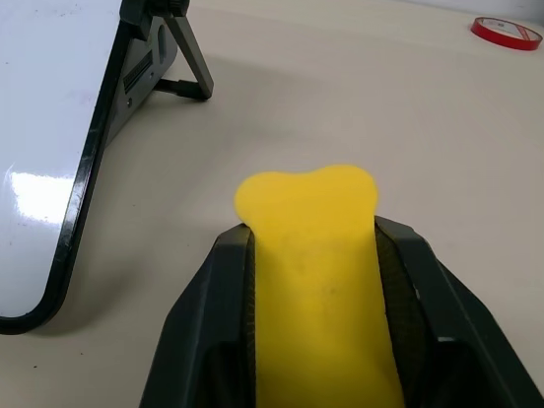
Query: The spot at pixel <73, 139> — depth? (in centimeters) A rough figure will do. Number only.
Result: 13
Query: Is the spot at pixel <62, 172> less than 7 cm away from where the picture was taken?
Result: no
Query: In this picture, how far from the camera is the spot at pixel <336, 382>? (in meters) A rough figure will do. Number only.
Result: 0.08
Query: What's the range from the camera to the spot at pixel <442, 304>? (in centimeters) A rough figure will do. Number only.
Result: 7
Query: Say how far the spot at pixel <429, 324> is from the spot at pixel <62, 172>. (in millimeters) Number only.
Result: 122
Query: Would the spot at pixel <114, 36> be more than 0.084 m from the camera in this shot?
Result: yes
